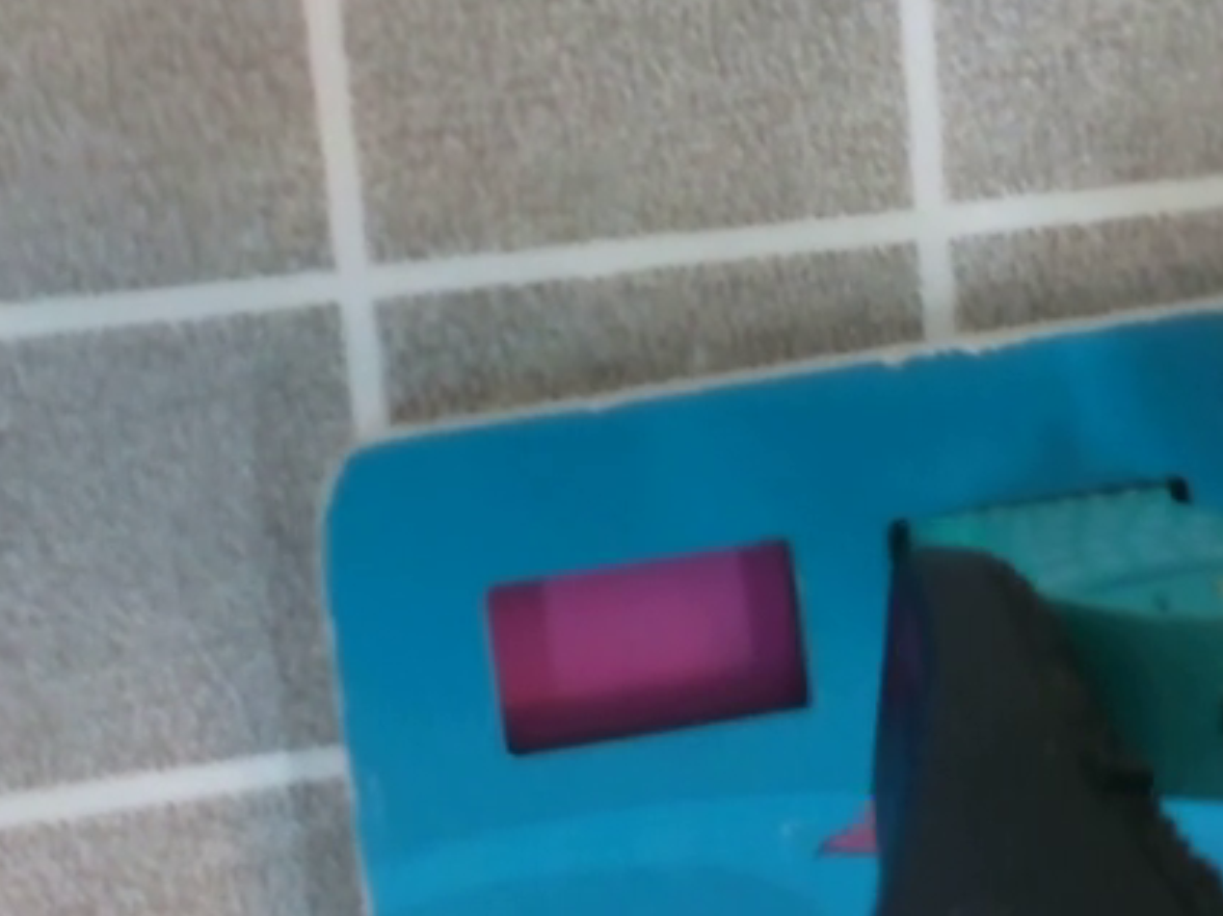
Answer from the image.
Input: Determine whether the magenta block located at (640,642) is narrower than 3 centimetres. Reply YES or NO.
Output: YES.
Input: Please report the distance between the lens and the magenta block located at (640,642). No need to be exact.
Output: 0.14 metres.
